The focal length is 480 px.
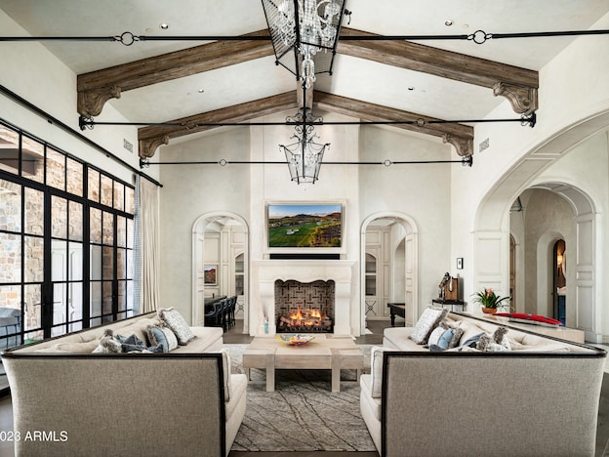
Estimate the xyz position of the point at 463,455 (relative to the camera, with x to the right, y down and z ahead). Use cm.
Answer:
(108, 155, 329)

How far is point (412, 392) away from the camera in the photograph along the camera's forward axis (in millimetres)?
3302

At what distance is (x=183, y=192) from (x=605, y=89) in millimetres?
7861

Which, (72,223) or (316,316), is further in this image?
(316,316)

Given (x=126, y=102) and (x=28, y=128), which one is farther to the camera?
(x=126, y=102)

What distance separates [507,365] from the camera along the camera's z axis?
130 inches

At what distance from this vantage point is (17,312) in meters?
5.16

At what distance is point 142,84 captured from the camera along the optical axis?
6.71 meters

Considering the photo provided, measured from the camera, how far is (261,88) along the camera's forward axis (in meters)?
8.73

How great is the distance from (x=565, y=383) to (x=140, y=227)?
745cm

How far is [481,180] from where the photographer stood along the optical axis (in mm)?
8483

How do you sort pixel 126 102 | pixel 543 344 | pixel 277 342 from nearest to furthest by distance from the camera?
pixel 543 344, pixel 277 342, pixel 126 102

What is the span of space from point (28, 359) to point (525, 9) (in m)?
5.56

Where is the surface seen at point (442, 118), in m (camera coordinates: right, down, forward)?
(2.55, -2.02, 8.88)

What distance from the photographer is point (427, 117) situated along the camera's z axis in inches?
358

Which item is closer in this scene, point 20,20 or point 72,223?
point 20,20

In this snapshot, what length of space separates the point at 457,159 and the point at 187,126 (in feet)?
18.1

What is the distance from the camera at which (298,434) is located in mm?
4031

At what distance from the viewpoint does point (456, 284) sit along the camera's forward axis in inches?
369

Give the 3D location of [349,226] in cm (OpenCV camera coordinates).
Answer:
(93, -5, 989)

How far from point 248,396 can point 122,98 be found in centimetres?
508

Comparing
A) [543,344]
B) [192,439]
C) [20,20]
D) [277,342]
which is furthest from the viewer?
[277,342]

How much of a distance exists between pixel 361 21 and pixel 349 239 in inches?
181
